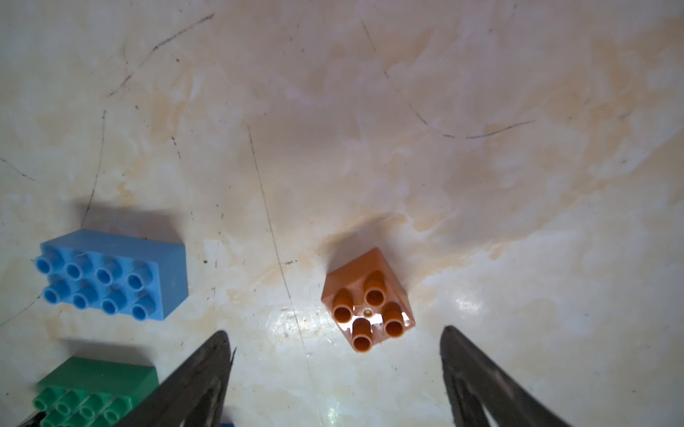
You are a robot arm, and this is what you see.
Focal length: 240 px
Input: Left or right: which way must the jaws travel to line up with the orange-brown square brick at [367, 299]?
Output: Right
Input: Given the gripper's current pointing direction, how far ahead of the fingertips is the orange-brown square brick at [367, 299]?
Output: 0.5 in
